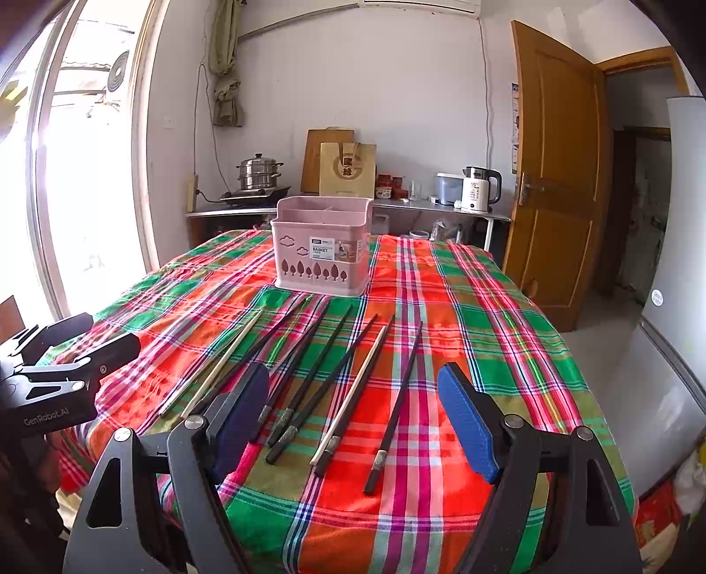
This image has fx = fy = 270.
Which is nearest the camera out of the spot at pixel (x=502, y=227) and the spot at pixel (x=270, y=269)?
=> The spot at pixel (x=270, y=269)
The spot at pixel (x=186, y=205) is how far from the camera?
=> 54.3 inches
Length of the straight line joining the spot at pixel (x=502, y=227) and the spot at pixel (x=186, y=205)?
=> 72.7 inches
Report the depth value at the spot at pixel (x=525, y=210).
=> 46.3 inches
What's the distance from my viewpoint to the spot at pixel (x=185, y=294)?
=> 16.0 inches
